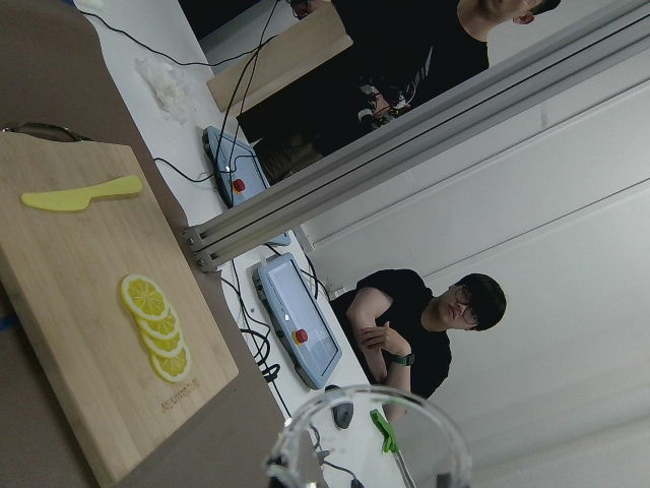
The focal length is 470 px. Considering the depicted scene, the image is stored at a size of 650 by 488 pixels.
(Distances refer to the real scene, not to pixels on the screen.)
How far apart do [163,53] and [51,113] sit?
2.170ft

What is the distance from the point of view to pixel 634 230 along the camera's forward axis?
7.398 feet

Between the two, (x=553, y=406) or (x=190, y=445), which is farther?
(x=553, y=406)

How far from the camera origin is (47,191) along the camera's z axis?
1.480 ft

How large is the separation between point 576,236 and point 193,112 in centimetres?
197.6

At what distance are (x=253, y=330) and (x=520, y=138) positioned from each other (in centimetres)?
188.6

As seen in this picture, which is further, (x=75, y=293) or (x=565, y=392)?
(x=565, y=392)

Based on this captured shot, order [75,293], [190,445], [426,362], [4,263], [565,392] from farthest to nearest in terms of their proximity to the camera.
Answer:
[565,392]
[426,362]
[190,445]
[75,293]
[4,263]

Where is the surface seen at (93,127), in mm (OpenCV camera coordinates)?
(-290, -143, 585)

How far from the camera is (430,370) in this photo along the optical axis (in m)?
1.65

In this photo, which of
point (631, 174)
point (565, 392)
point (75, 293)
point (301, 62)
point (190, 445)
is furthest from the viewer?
point (565, 392)

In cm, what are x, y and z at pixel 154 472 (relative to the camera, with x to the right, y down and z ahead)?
(-16.2, 21.7, 44.2)

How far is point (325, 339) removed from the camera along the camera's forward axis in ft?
3.78

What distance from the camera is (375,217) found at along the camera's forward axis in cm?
251.0

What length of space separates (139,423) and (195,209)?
0.56 metres

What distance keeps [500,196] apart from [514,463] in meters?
1.29

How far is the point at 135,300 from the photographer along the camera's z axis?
485 millimetres

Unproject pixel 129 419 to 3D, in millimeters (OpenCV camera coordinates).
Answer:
(-177, 159, 423)

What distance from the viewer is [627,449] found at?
2036 millimetres

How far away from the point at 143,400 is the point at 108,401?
0.04m

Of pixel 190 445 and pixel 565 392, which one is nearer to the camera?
pixel 190 445

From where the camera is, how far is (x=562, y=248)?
7.669 ft

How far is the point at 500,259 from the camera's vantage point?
2.41 meters
